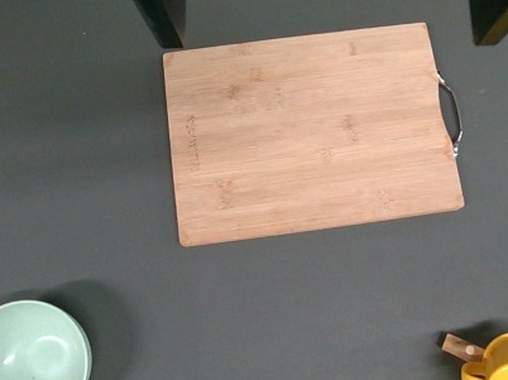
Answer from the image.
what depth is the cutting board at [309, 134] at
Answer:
22.9 inches
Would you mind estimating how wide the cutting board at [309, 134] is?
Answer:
12.9 inches
